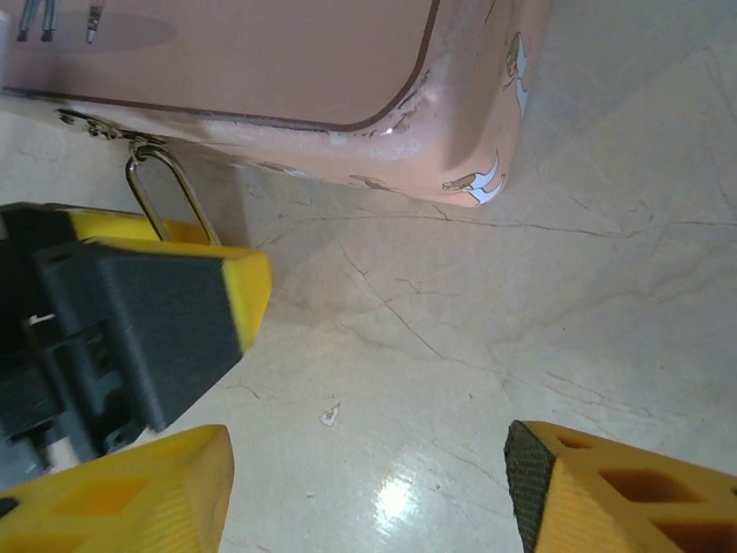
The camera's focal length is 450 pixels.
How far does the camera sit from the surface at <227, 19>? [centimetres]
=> Estimated at 11.3 centimetres.
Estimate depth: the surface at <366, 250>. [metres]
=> 0.182 metres.
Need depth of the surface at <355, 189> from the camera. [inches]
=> It's about 7.3 inches away.
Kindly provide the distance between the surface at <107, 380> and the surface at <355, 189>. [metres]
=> Estimated: 0.112 metres.
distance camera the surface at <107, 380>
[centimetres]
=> 13.2 centimetres or so.
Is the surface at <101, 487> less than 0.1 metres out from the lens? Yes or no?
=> yes
